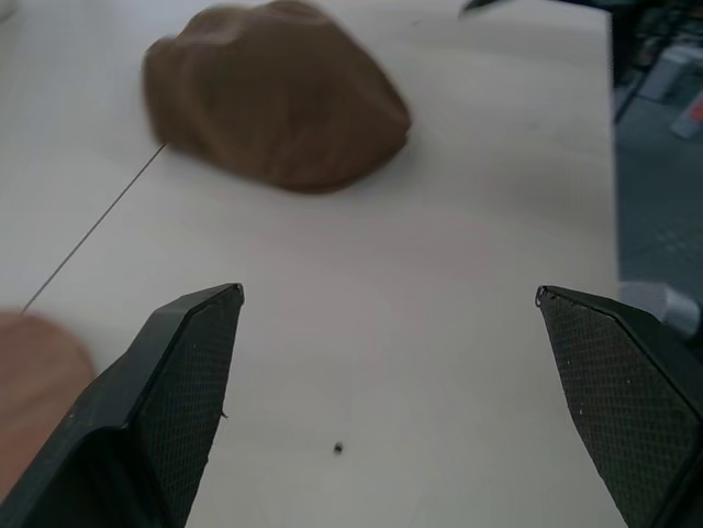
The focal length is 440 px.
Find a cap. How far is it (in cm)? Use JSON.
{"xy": [276, 92], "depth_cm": 34.8}
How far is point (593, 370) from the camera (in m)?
0.08
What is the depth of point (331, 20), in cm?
37.8
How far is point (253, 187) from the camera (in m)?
0.36
